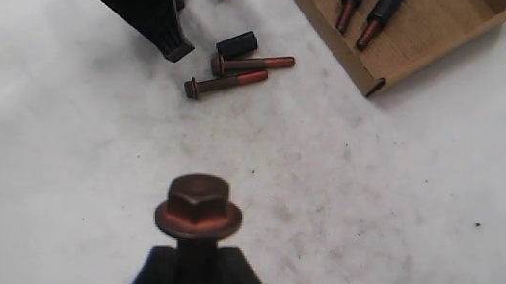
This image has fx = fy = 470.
Dragging both straight at the camera, does the copper bolt near (222, 67) reach it after the rusty bolt near (199, 210)?
Answer: yes
Assuming identical actual sizes, which would cover more pixels: the copper bolt near (222, 67) or the rusty bolt near (199, 210)?
Answer: the rusty bolt
